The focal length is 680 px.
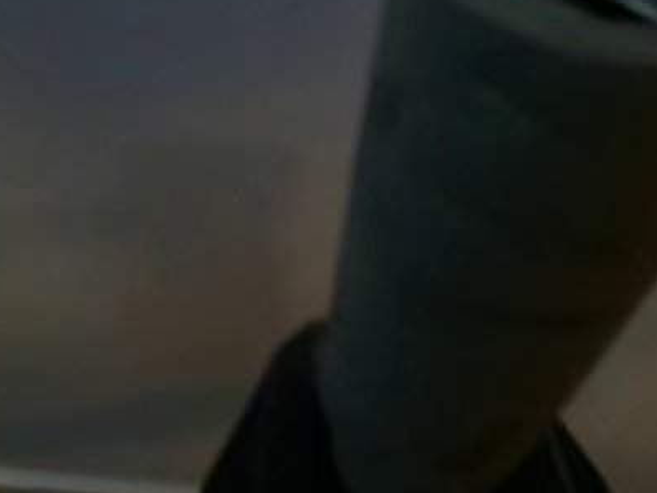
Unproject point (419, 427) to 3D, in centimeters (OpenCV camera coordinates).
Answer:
(0.8, 1.7, 6.1)

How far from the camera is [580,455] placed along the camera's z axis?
0.225 ft

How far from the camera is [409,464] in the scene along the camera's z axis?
63 millimetres

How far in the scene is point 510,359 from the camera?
5.5cm

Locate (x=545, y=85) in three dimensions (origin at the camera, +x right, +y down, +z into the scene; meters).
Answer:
(0.017, -0.012, 0.051)

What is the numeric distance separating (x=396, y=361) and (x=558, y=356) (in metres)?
0.014

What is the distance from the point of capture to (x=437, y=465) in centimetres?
6.3

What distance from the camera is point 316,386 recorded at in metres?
0.069

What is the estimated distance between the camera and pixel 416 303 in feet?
0.179

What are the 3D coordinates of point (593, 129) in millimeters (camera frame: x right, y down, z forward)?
(21, -9, 52)

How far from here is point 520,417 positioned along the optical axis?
0.197ft

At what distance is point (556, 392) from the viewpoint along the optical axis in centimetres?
6.0

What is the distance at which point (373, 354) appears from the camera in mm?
60
